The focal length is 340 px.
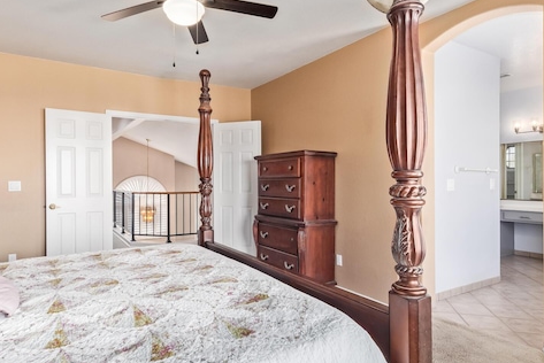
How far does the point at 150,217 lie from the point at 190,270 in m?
10.6

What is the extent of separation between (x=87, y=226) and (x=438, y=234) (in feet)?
12.5

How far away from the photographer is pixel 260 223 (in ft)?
13.2

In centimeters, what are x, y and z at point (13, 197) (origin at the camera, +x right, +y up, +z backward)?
(-282, -17, -356)

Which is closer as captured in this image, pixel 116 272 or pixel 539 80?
pixel 116 272

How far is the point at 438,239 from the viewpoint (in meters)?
3.49

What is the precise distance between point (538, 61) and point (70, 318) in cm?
519

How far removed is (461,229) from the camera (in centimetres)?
373

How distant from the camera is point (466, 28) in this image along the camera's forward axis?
292 cm

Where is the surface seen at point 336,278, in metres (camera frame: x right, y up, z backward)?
(0.69, -1.06, -3.79)

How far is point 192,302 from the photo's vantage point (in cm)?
122

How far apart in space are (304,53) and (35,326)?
3.57 meters

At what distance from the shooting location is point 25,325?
101 cm

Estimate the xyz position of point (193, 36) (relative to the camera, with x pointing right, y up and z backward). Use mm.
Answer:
(-586, 1079, -2512)

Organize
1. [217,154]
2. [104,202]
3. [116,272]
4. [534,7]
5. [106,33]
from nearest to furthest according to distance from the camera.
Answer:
[116,272], [534,7], [106,33], [104,202], [217,154]

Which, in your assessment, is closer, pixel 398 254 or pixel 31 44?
pixel 398 254

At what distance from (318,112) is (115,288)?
320 centimetres

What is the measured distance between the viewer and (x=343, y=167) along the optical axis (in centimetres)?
370

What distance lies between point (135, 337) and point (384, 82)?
9.98 feet

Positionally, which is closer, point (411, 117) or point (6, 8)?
point (411, 117)

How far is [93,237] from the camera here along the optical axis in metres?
3.92

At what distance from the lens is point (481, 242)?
3918 millimetres

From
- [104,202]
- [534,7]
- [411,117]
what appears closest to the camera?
[411,117]
